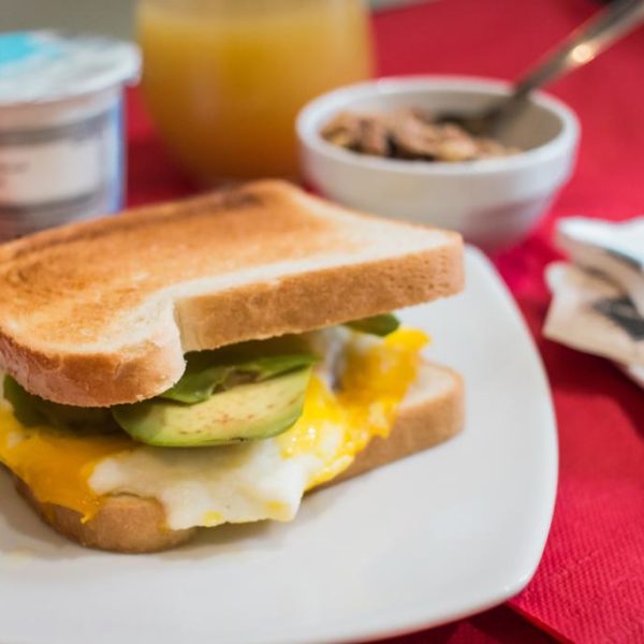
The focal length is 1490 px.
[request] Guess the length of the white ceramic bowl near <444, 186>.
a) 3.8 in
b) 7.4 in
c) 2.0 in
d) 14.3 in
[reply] a
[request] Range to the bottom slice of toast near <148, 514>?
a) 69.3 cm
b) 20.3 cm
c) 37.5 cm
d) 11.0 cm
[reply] c
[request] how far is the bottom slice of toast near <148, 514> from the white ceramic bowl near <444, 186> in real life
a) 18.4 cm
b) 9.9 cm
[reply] a
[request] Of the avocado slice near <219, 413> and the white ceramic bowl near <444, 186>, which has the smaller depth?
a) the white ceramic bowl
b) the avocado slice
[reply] b
